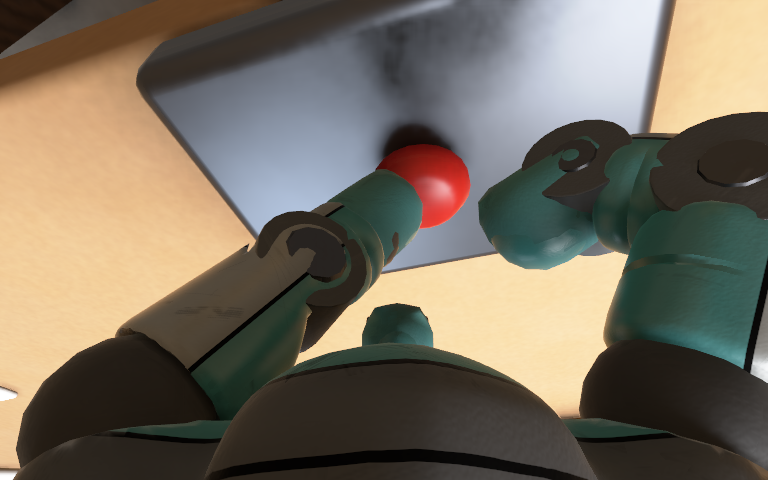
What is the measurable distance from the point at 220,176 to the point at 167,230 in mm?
90

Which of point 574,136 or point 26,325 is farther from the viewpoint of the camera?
point 26,325

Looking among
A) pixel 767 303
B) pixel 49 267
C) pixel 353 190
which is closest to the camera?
pixel 767 303

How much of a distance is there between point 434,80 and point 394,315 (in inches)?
2.81

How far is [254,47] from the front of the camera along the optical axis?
0.395 feet

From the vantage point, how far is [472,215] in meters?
0.168

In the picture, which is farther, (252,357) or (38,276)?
(38,276)

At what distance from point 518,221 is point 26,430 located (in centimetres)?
8.2

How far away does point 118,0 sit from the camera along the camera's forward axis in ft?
2.811

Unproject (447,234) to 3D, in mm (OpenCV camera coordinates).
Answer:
(27, -2, 177)

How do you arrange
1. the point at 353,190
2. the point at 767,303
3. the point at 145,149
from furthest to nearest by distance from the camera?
the point at 145,149, the point at 353,190, the point at 767,303

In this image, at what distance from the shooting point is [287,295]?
7.3 cm

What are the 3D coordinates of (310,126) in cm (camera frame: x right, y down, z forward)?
(-2.4, -3.7, 13.8)

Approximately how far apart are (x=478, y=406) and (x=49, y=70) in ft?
0.675

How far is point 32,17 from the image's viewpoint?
0.757 m

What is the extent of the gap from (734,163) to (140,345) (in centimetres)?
9.2

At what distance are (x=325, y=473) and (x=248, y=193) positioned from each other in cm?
14.4

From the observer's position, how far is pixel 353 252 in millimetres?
88

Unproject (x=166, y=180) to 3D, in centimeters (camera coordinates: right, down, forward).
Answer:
(-10.2, -2.8, 19.7)

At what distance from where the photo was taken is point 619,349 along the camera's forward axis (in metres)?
0.060

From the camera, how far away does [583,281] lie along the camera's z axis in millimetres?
255

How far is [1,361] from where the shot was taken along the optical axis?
0.341 metres

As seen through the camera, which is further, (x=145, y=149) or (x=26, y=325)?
(x=26, y=325)
